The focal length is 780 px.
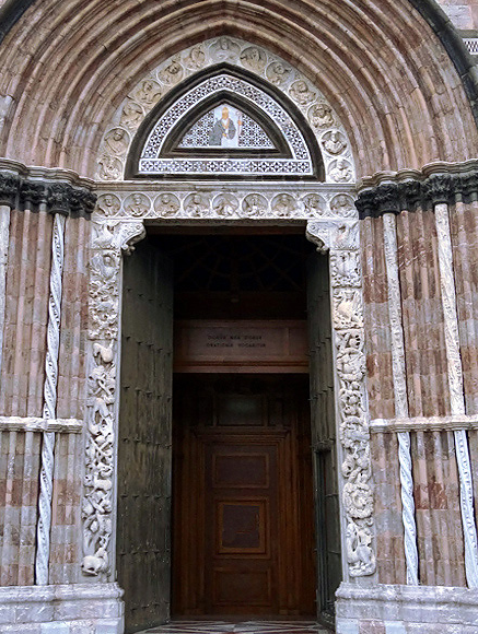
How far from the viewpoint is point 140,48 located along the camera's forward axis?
8.19 metres

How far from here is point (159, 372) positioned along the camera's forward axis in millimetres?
8513

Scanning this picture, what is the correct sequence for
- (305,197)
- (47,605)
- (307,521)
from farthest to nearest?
(307,521) → (305,197) → (47,605)

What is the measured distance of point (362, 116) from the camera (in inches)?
317

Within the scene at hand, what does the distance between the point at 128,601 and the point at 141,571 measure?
13.9 inches

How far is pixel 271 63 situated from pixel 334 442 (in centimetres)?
409

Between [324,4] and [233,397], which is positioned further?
[233,397]

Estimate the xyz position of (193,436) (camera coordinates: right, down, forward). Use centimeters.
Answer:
(-62, 160, 1047)

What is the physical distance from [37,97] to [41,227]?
4.47 ft

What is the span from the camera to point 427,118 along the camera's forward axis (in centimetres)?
766

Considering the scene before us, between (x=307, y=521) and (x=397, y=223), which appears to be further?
(x=307, y=521)

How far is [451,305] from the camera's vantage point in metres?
7.25

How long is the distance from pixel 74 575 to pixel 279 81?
5.40 m

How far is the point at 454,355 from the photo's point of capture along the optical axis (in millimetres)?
7178

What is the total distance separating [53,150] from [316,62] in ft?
9.60

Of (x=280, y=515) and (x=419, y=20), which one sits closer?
(x=419, y=20)

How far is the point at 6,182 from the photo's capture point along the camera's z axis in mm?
7300

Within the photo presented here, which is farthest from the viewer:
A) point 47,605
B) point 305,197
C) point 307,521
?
point 307,521

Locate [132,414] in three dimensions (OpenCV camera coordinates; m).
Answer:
(-1.07, 0.98, 7.87)

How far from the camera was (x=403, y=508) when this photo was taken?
716 centimetres

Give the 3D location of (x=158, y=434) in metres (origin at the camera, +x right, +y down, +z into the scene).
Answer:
(-0.86, 1.25, 8.32)

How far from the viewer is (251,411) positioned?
10.6 meters

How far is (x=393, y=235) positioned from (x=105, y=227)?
2877 mm
